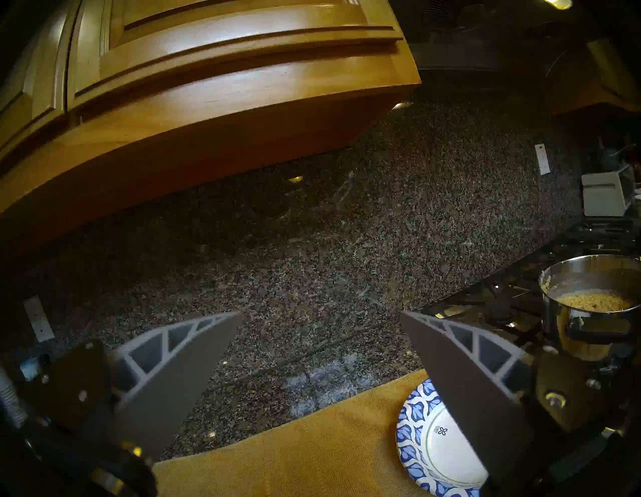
<question>So how far away from us is the bowl at column 413, row 433 in this picture?</question>
<answer>27.2 centimetres</answer>
<question>Work out how far the spot at column 226, row 224 is from the camera's viewpoint.</question>
<answer>51.8 centimetres</answer>
<question>Camera distance of the spot at column 363, row 390?</question>
<answer>42.3 centimetres</answer>
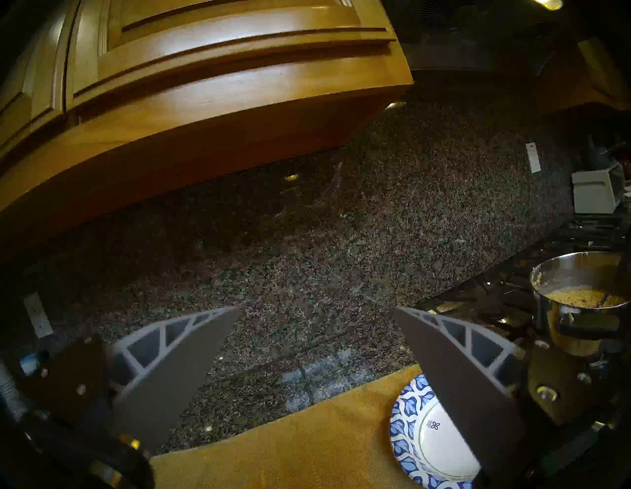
<question>So how far away from us is the blue-and-white bowl at column 402, row 419 in this picture?</question>
<answer>27.9 centimetres</answer>
<question>Work out how far the spot at column 419, row 273 is from the camera's viewpoint.</question>
<answer>65.1 centimetres</answer>
<question>Camera distance of the spot at column 330, row 206?</question>
<answer>57.5 centimetres</answer>
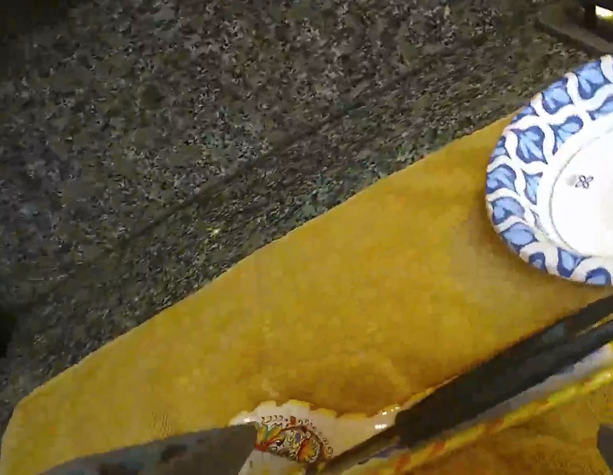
<question>So how far away from us is the spot at column 575, row 185 in this picture?</question>
<answer>31.6 centimetres</answer>
<question>Work out how far the spoon at column 509, row 371 is from the camera's viewpoint.</question>
<answer>20.5 centimetres</answer>
<question>Camera distance of the spot at column 424, row 19?</question>
<answer>58.1 centimetres</answer>
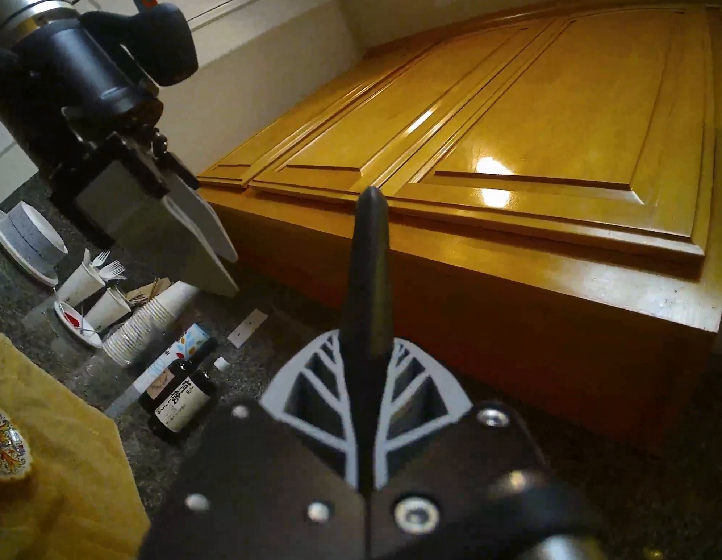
<question>So how far away from us is the spot at column 274, row 58 in this picture?</question>
<answer>123.0 centimetres</answer>
<question>Work out how far the spot at column 101, row 369 is from the camera's viewpoint.</question>
<answer>73.8 centimetres</answer>
<question>Camera distance of the spot at column 396, row 27?</question>
<answer>131.9 centimetres</answer>
